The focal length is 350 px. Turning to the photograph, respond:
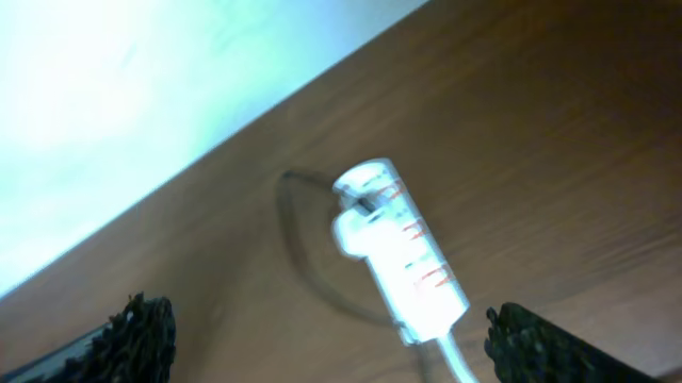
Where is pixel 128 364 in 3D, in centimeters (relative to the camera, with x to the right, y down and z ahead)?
(-4.6, 3.8, 7.5)

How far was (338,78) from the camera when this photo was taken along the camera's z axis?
52.6cm

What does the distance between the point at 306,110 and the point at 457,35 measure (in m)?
0.237

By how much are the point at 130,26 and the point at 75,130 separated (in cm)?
17.4

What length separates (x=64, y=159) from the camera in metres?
0.485

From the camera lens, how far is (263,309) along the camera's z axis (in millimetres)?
438

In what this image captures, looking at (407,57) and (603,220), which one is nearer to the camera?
(603,220)

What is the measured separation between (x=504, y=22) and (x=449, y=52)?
3.05 inches

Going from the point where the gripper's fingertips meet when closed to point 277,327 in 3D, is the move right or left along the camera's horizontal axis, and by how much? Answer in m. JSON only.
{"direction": "left", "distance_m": 0.074}

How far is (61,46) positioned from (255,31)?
8.34 inches

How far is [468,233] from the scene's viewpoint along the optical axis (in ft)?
1.231

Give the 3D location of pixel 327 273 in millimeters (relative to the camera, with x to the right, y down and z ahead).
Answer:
(-12, 102, 422)

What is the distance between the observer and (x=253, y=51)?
1.531 feet

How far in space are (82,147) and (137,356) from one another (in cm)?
51.9

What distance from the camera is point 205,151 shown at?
580 millimetres

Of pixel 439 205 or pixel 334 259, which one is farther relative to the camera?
pixel 334 259

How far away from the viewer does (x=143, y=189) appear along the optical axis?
23.41 inches

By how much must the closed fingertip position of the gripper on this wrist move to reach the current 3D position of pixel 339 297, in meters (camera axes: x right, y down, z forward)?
(0.002, 0.091, 0.311)

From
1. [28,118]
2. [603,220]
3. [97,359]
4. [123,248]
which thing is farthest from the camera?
[123,248]

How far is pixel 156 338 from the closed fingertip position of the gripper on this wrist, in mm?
46

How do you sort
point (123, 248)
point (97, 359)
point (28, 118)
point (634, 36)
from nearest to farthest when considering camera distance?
point (97, 359), point (634, 36), point (28, 118), point (123, 248)

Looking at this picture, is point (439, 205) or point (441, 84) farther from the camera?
point (441, 84)

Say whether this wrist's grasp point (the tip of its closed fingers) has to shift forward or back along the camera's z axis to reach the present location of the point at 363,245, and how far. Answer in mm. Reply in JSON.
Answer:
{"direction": "forward", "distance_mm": 271}

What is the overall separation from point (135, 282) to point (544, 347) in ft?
1.971

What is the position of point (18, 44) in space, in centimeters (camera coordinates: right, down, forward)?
(-32.9, -15.1, 35.5)

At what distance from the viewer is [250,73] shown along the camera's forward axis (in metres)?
0.493

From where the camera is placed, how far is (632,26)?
1.266 feet
